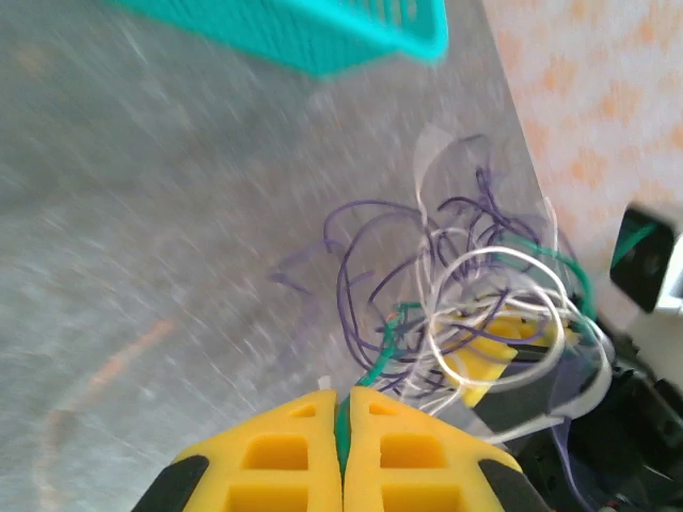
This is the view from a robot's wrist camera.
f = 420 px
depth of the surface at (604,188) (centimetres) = 61
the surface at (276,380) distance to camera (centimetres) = 29
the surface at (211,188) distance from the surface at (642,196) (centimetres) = 58
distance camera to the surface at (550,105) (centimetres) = 63
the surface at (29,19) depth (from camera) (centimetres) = 24
